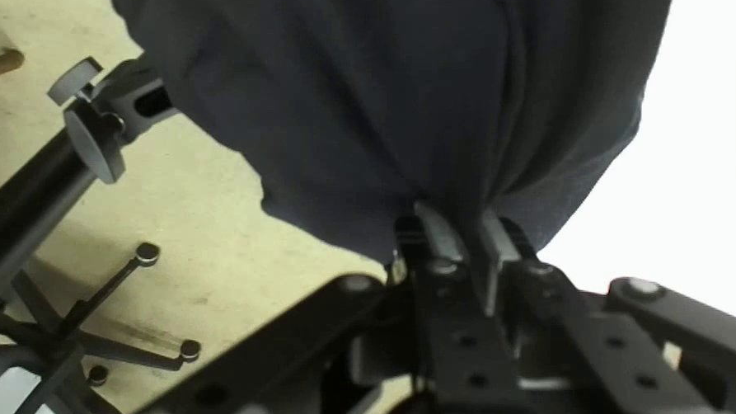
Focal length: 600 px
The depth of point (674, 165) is 19.0 in.
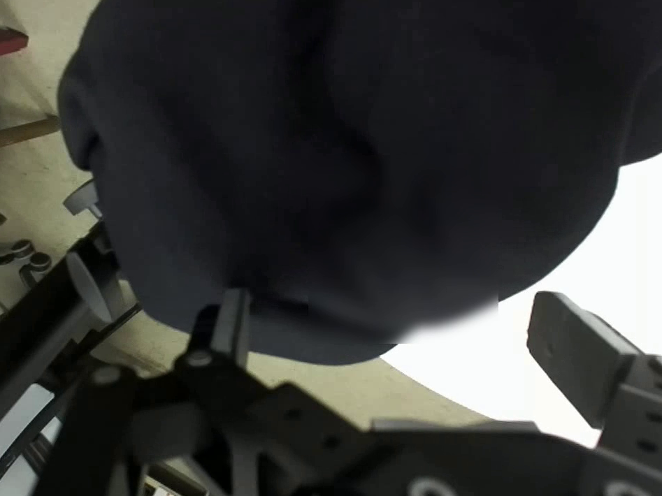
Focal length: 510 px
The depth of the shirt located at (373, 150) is 6.0 in.
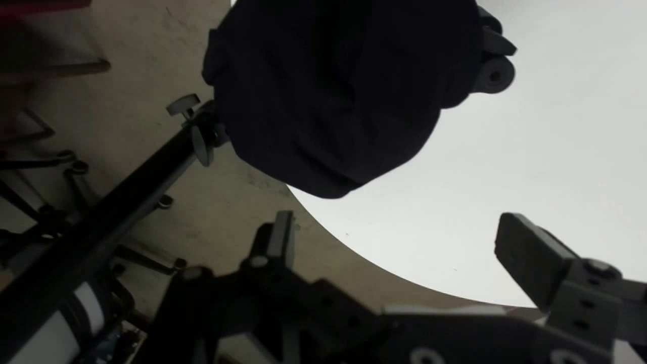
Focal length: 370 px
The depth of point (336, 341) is 3.2 in.
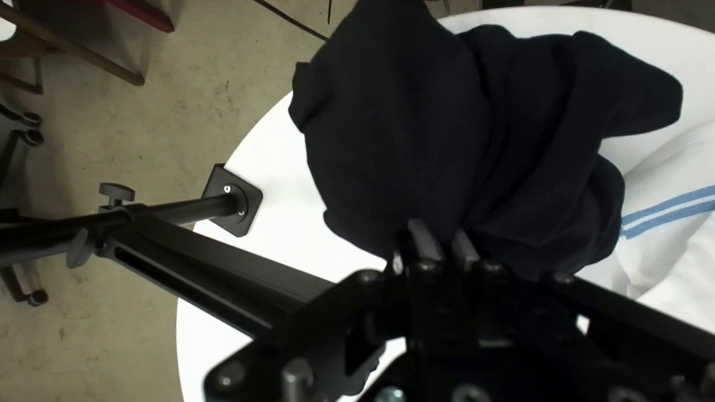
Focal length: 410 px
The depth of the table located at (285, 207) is 21.9 in.
